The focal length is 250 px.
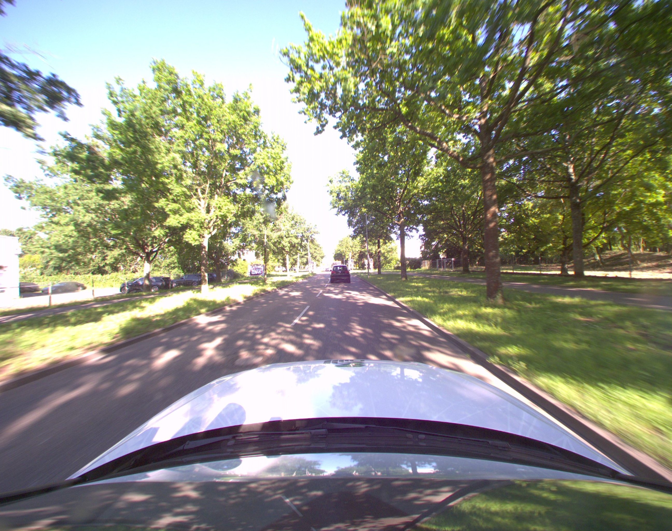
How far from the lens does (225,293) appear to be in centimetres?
1512

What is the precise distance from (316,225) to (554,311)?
105ft

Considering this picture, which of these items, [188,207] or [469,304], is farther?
[188,207]

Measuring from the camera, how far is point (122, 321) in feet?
24.7

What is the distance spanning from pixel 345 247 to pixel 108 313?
66.1 meters

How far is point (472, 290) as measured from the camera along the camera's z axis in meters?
11.7

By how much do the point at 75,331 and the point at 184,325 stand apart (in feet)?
7.47

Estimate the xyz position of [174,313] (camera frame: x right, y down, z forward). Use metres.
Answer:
(-5.50, 1.60, 8.30)

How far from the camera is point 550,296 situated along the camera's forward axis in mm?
8533

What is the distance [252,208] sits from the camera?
1595 centimetres

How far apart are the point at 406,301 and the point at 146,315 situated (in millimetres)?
9224

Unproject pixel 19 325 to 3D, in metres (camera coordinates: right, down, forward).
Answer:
(-8.59, 1.61, 6.72)

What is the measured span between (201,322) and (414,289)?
393 inches

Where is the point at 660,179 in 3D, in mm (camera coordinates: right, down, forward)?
(19699, -5129, 15491)

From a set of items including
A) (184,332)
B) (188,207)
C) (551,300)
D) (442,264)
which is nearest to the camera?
(184,332)

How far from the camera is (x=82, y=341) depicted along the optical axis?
523cm

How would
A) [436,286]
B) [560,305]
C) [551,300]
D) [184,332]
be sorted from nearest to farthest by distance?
1. [184,332]
2. [560,305]
3. [551,300]
4. [436,286]

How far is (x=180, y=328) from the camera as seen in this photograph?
7.18m

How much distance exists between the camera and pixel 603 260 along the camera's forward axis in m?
29.1

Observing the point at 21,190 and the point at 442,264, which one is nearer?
the point at 21,190

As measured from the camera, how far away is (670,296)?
7.71 meters

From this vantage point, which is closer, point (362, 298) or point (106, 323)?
point (106, 323)

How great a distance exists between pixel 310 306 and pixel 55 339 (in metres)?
6.57
